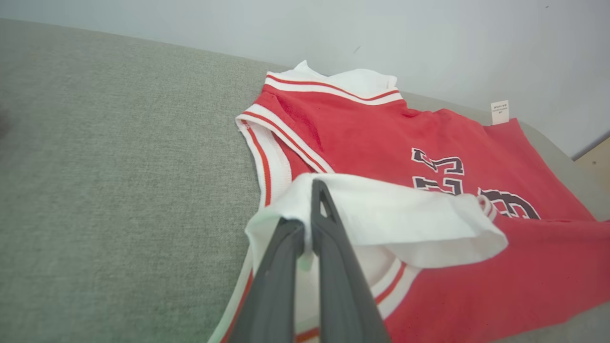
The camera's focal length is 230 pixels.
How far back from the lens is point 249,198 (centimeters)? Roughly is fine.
Somewhere near 14 centimeters.
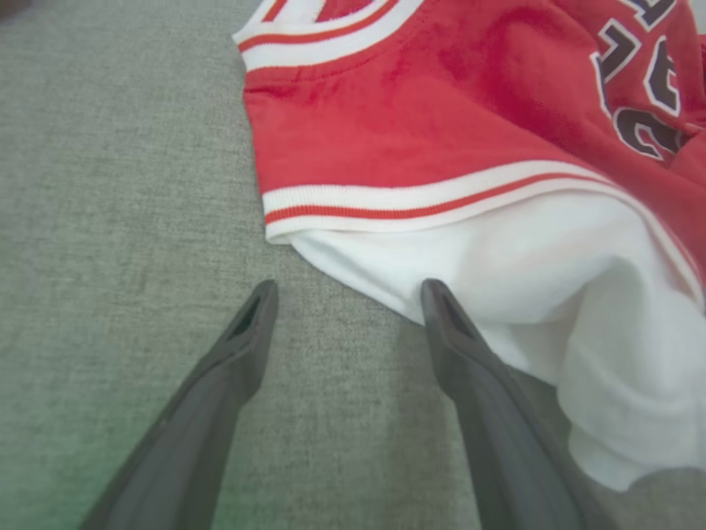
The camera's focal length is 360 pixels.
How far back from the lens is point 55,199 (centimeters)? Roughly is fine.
Somewhere near 10 centimeters.
